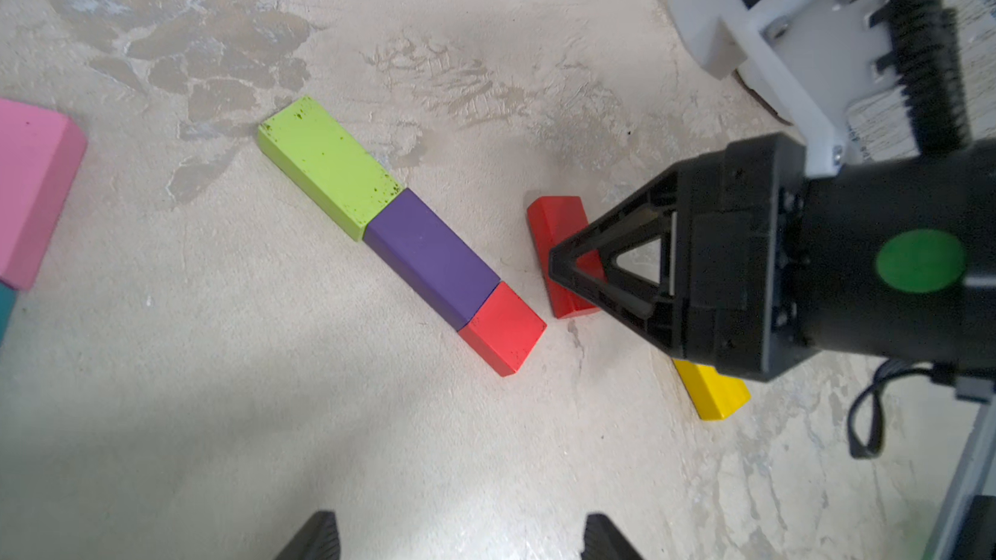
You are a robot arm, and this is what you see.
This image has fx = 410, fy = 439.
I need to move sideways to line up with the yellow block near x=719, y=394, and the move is 142 mm to the right.
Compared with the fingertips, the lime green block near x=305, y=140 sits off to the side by 73 mm to the left.
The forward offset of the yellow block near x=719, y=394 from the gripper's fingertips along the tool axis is 119 mm.
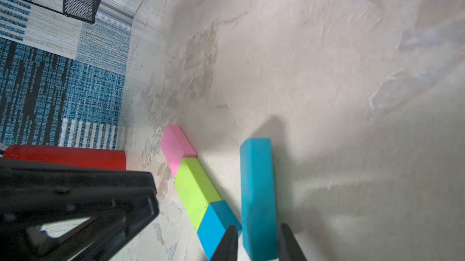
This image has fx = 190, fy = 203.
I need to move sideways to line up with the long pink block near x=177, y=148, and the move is 86 mm to the left.
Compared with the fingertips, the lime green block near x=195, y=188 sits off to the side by 55 mm to the left.
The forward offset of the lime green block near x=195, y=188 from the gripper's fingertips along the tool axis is 61 mm.
